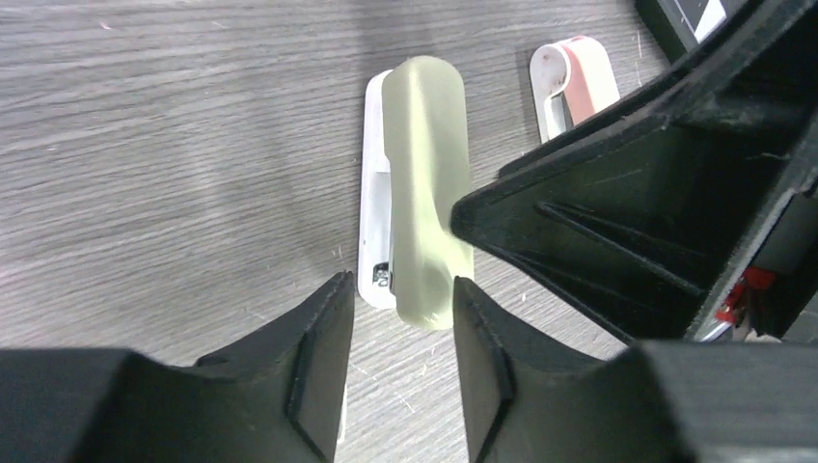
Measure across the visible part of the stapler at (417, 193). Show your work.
Physical span ≈ 10.0 cm
Edges: (414, 325), (422, 56)
Span in pixels = √((422 − 414)² + (325 − 56)²) = 269 px
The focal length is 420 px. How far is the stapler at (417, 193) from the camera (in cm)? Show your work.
Depth = focal length × physical span ÷ span in pixels = 420 × 10.0 ÷ 269 = 15.6 cm
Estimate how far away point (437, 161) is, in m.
0.16
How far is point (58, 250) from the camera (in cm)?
13.5
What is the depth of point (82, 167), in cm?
13.5
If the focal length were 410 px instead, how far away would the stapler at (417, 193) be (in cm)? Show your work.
Depth = focal length × physical span ÷ span in pixels = 410 × 10.0 ÷ 269 = 15.2 cm
